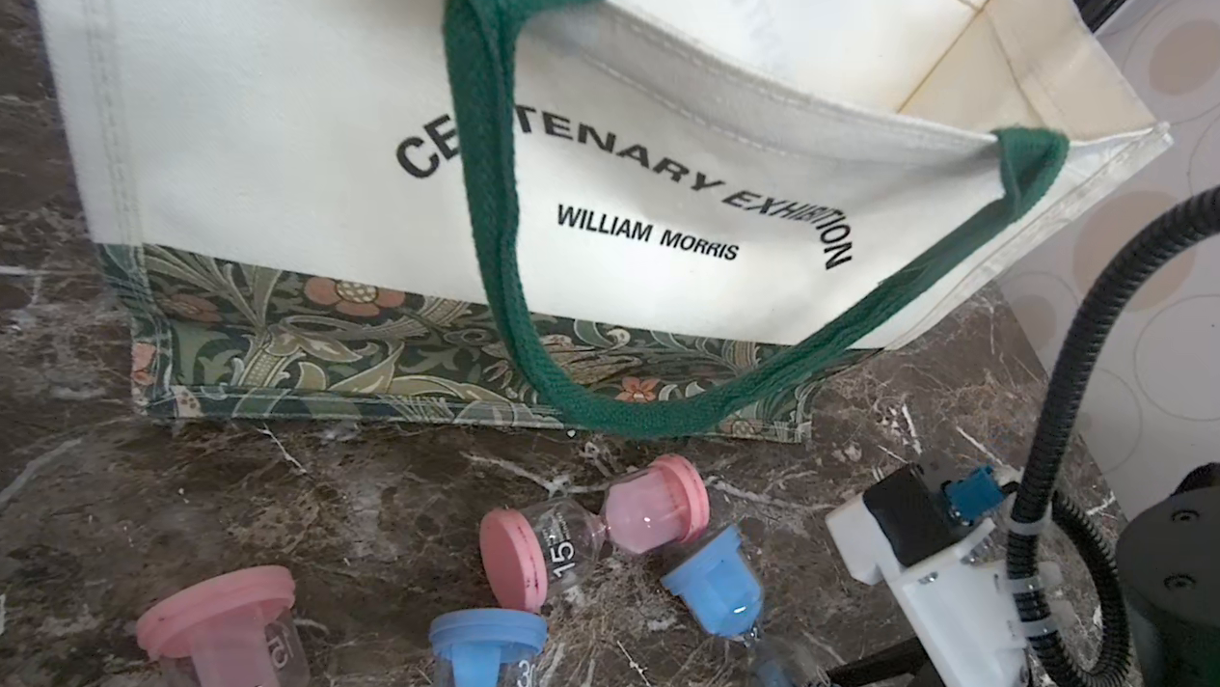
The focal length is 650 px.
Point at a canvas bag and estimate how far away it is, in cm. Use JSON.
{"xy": [740, 160], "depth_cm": 20.4}
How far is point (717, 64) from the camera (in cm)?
15.4
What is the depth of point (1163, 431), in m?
0.604
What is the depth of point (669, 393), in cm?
37.0
